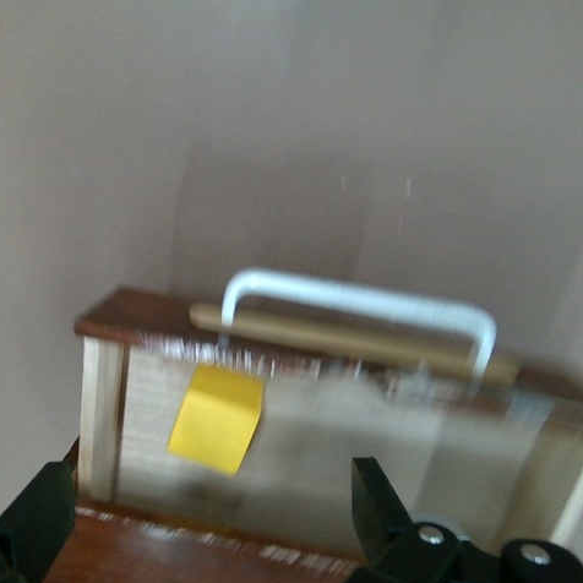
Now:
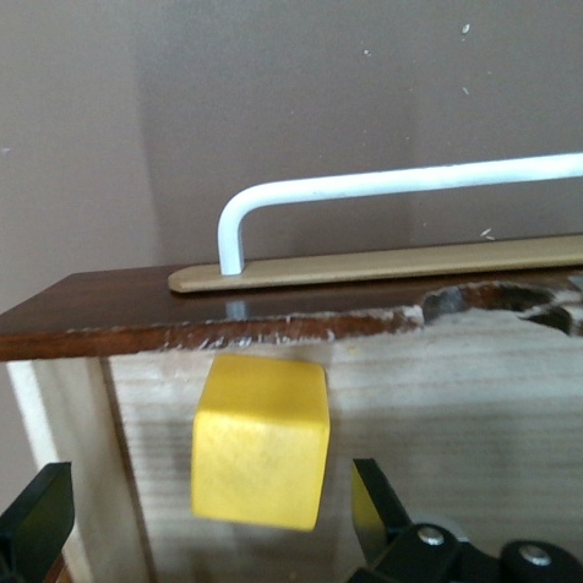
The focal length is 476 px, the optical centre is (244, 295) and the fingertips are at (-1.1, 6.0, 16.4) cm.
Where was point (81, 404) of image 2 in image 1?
[111, 372]
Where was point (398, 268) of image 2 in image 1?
[317, 336]
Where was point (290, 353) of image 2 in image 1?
[249, 371]
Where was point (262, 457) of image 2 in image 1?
[218, 426]
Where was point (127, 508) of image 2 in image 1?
[112, 445]
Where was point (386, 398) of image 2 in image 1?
[293, 409]
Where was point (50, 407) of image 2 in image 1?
[100, 370]
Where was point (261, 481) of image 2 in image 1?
[213, 441]
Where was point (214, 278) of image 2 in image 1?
[216, 319]
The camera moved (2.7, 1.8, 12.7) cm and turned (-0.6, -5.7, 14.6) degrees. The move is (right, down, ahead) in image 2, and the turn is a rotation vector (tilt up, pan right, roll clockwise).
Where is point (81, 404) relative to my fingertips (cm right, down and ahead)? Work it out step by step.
Same point in image 1: (111, 372)
Lens distortion: small
With the camera's turn undone = (111, 372) rotated by (0.6, 5.7, -14.6) degrees = (183, 390)
Shift in x = 183 - 81 = 102 px
Pixels from centre = 183 - 244 = -61 px
Depth = (focal length × move right - pixels from centre × move ahead) / shift = (476 × 2.7 - (-61) × 12.7) / 102 = (1285.2 - (-774.7)) / 102 = 2059.9 / 102 = 20.2 cm
Right of the camera = (x - centre x) × depth / focal length = (81 - 244) × 20.2 / 476 = -6.9 cm
Down from the camera = (y - centre y) × depth / focal length = (404 - 295) × 20.2 / 476 = 4.6 cm
From the fingertips = (right, down, depth) - fingertips = (-6.9, 4.6, 20.2) - (-1.1, 6.0, 16.4) = (-5.8, -1.4, 3.8) cm
Between the fingers? no
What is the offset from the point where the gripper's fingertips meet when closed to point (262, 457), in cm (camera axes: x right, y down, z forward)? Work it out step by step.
Same point in image 1: (218, 426)
Lens distortion: small
With the camera's turn undone = (218, 426) rotated by (0.6, 5.7, -14.6) degrees = (298, 417)
Shift in y = 417 - 457 = -40 px
Pixels from centre = 417 - 295 = 122 px
Depth = (focal length × move down - pixels from centre × move ahead) / shift = (476 × 1.8 - 122 × 12.7) / (-40) = (856.8 - 1549.4) / (-40) = -692.6 / (-40) = 17.3 cm
Right of the camera = (x - centre x) × depth / focal length = (262 - 244) × 17.3 / 476 = 0.7 cm
Down from the camera = (y - centre y) × depth / focal length = (457 - 295) × 17.3 / 476 = 5.9 cm
From the fingertips = (right, down, depth) - fingertips = (0.7, 5.9, 17.3) - (-1.1, 6.0, 16.4) = (1.8, -0.1, 0.9) cm
Between the fingers? maybe
